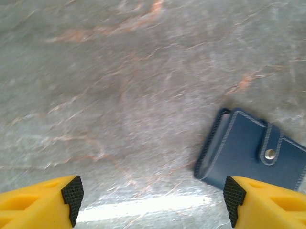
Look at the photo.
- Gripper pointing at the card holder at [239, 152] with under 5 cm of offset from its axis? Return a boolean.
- False
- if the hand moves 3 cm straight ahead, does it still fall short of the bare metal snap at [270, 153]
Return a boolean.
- True
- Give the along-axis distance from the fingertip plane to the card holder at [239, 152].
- 7 cm.
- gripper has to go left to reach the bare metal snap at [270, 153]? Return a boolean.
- False
